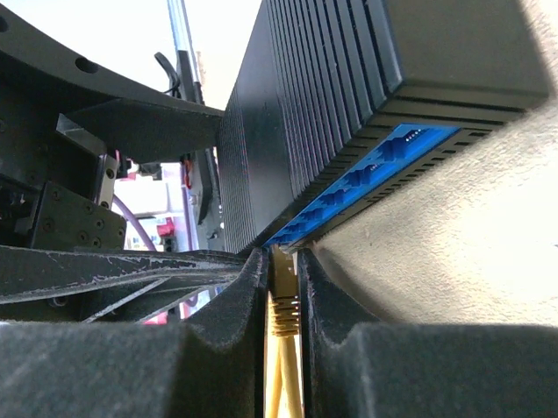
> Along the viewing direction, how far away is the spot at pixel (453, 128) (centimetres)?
7 centimetres
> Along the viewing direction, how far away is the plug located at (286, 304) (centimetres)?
12 centimetres
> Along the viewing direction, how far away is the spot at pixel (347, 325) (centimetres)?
7 centimetres
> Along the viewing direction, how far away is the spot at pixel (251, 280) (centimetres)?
10 centimetres
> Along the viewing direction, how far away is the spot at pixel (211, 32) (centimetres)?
32 centimetres
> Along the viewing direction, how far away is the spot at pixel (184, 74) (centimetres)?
42 centimetres
